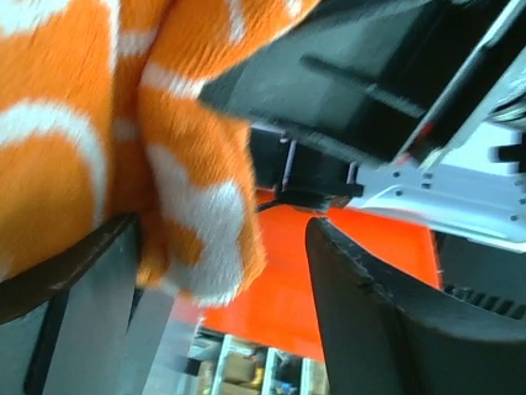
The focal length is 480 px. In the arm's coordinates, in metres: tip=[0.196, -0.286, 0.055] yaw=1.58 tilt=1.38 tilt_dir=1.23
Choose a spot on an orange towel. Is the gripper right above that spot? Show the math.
Orange towel: at (36, 21)
Spot straight below the gripper: (160, 217)
Offset right in the image ≈ 0.016 m (measured in the arm's xy plane; from this camera angle, the point appears left of the landing spot)
Offset up in the image ≈ 0.072 m
Image right, in the arm's axes = (cos(yaw), sin(yaw)) = (cos(1.58), sin(1.58)) = (-0.009, 1.000)
Image up, in the arm's axes = (-sin(yaw), cos(yaw)) = (-1.000, -0.009)
Move = offset right × image right + offset up × image up = 0.016 × (-0.009, 1.000) + 0.072 × (-1.000, -0.009) = (-0.072, 0.015) m
Goal = tip + move = (0.196, -0.286) + (-0.072, 0.015) = (0.124, -0.271) m
Distance to move = √((-0.072)² + 0.015²) = 0.074 m
Lined up (within 0.02 m)? 0.074 ≥ 0.02, so no
